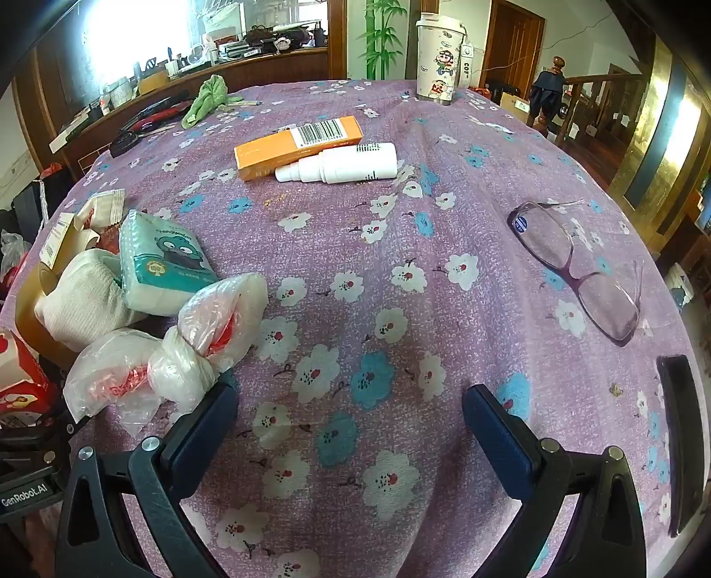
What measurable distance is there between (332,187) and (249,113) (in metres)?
0.31

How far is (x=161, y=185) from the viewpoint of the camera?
0.22 m

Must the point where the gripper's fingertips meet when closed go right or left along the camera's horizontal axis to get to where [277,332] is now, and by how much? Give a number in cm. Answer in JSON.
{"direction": "left", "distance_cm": 3.7}

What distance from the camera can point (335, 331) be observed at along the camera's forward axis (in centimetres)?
13.0

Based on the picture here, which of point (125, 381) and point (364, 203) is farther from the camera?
point (364, 203)

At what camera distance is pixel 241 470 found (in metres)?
0.09

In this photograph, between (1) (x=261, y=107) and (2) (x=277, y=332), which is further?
(1) (x=261, y=107)

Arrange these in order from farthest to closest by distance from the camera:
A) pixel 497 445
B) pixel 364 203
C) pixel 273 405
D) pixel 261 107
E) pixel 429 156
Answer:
pixel 261 107 > pixel 429 156 > pixel 364 203 > pixel 273 405 > pixel 497 445

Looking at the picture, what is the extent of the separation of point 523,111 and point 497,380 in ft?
11.50

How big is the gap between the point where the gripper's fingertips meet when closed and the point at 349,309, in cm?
3.6

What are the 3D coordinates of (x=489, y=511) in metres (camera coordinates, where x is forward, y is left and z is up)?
(0.079, -0.058, -0.085)

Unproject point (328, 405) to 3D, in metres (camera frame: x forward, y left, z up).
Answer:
(0.108, 0.009, -0.041)

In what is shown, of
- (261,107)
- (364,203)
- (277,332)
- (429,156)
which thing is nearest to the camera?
(277,332)

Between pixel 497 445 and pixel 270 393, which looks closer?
pixel 497 445

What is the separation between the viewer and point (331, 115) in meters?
0.30

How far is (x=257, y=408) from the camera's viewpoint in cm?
11.0

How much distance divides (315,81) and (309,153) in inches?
19.22

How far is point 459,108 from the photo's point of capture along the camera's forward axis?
0.35 metres

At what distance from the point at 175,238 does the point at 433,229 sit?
16.1 cm

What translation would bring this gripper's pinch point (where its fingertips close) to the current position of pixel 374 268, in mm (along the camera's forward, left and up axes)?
(19, -13, 58)

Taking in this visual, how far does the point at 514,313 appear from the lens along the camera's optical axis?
0.13 m

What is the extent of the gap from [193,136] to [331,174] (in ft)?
0.97

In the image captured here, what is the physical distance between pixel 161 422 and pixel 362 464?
9.8cm

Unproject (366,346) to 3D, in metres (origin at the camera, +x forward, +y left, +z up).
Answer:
(0.122, -0.008, -0.017)

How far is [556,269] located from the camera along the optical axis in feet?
0.49

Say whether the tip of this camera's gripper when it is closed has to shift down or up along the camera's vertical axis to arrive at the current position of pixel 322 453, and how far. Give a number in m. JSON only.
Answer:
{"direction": "down", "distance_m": 0.022}

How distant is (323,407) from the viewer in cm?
10.8
